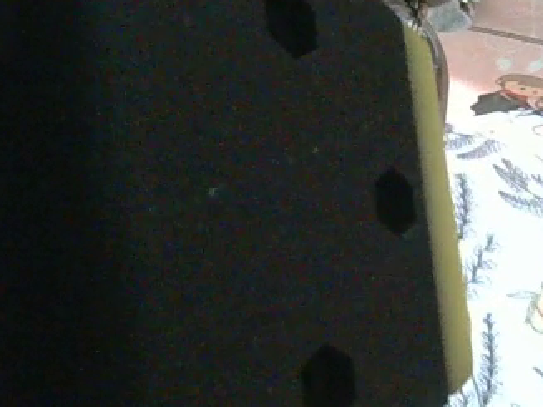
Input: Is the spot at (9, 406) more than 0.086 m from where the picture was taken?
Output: No.
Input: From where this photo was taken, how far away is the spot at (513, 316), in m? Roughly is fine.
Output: 0.18
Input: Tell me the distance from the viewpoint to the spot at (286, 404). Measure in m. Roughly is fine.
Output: 0.04
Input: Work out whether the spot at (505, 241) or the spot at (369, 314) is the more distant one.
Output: spot at (505, 241)
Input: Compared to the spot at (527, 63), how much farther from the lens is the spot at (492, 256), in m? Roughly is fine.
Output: 0.03
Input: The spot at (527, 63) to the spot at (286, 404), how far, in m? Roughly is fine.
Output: 0.13
